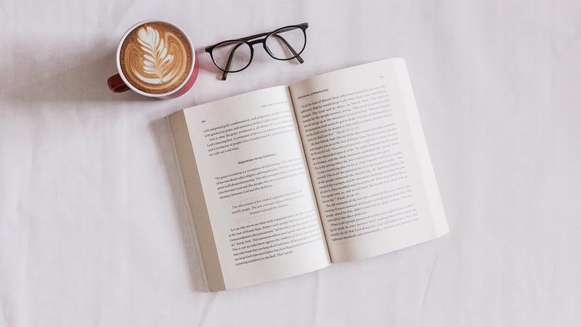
<question>I want to know how far the book left page @ (x=254, y=187) is from the coffee mug @ (x=155, y=61). I need it in centimeters. A rough figure will do.</question>
<answer>about 18 cm</answer>
<question>how far away is the cream colored page @ (x=367, y=160) from the eyeglasses @ (x=270, y=43)
I need it in centimeters. A rough figure will do.</question>
<answer>about 18 cm</answer>
<question>Quick one: depth of the red mug @ (x=127, y=86) (centimeters)? A rough figure will do.</question>
<answer>about 87 cm</answer>
<question>Depth estimate for the eyeglasses, please. I need it in centimeters. A rough figure will do.</question>
<answer>about 93 cm</answer>
<question>Estimate the camera's range to the book left page @ (x=254, y=187). I need it in centimeters. A rough figure will do.</question>
<answer>about 91 cm</answer>
<question>The coffee mug @ (x=155, y=61) is how far from the camera (centimeters)? A rough figure will do.</question>
<answer>about 87 cm</answer>
